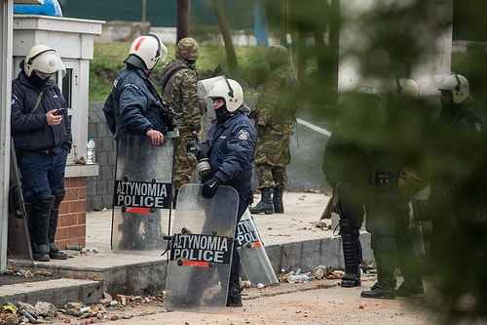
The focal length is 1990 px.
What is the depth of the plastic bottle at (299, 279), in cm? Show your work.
Endpoints: (287, 279), (312, 278)
Real size ≈ 23.9 cm
Size in the image = √((312 - 287)² + (279 - 278)²) = 25 px
Distance = focal length × real size / size in the image = 1990 × 23.9 / 25 = 1902.4 cm
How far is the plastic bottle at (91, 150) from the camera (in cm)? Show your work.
Endpoints: (91, 137), (91, 164)
Real size ≈ 24.6 cm
Size in the image = 164 - 137 = 27 px
Distance = focal length × real size / size in the image = 1990 × 24.6 / 27 = 1813.1 cm
